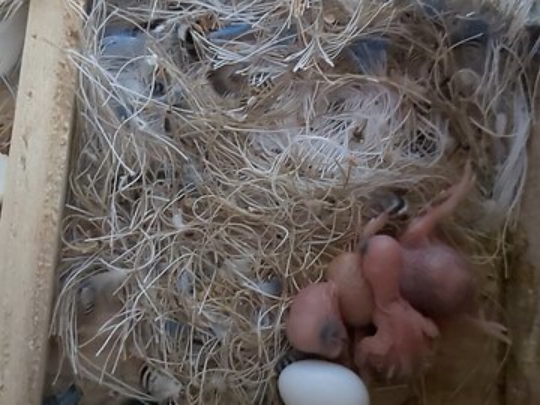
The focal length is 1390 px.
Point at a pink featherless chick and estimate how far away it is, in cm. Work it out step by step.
Position in the image: (416, 288)
Opposite edges: (387, 375), (467, 164)
Apparent size = √((467 − 387)² + (375 − 164)²) = 226 px
Real size ≈ 4.5 cm
Depth = focal length × real size / apparent size = 1390 × 4.5 / 226 = 27.7 cm
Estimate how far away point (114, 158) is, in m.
0.286
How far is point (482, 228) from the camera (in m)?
0.297
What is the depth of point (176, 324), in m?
0.287
